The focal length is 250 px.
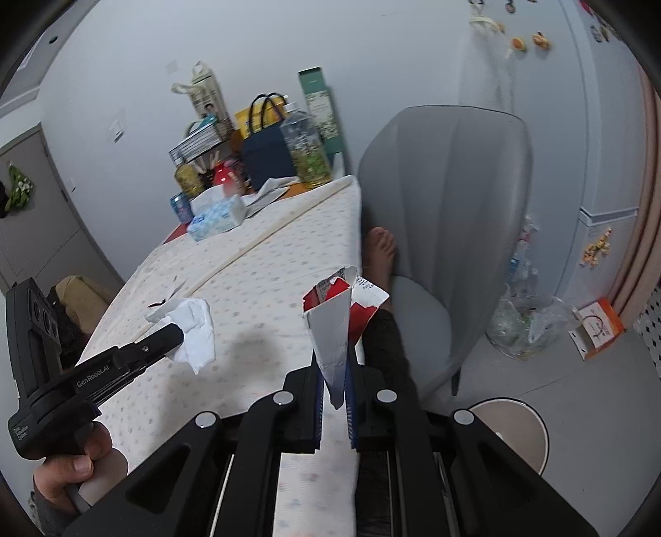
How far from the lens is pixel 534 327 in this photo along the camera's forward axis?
25.70 inches

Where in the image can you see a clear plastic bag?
[520, 325]

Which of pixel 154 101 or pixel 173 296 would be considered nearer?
pixel 173 296

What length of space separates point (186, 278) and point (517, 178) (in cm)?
61.1

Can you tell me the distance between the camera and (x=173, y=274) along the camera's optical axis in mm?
490

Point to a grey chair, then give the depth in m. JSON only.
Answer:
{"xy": [445, 215], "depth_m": 0.498}

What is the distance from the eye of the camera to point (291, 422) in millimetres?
70

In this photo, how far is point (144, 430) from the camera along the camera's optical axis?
21.6 cm

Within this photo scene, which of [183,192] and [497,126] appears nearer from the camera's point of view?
[497,126]

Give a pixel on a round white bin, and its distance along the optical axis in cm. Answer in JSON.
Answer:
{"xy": [509, 433], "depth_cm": 40.3}

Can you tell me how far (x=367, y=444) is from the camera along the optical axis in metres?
0.062

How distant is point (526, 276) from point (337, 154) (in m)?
0.892

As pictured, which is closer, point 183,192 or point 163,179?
point 183,192

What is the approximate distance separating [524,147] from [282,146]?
58.4 cm

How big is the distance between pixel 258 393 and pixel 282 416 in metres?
0.180

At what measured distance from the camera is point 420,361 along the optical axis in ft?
1.661

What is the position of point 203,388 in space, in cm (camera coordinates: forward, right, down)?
(25.0, -14.8, 12.2)

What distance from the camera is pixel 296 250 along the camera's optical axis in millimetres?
407

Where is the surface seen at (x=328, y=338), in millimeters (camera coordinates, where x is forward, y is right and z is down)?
(98, -1, 21)

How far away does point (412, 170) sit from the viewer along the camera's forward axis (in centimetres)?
53.6
